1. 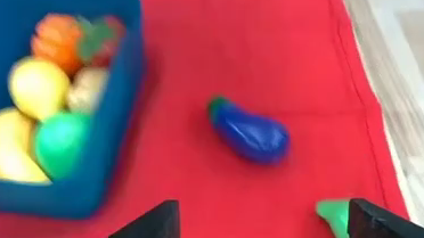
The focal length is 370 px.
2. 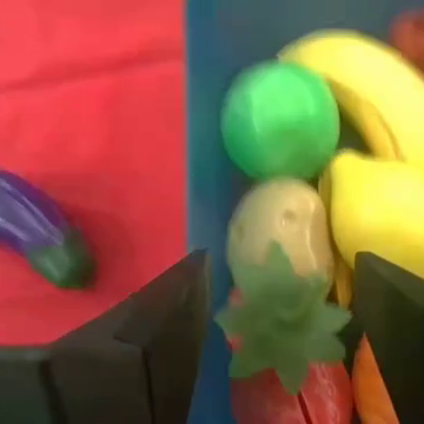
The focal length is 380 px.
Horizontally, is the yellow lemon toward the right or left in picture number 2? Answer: Right
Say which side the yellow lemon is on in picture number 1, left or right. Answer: Left
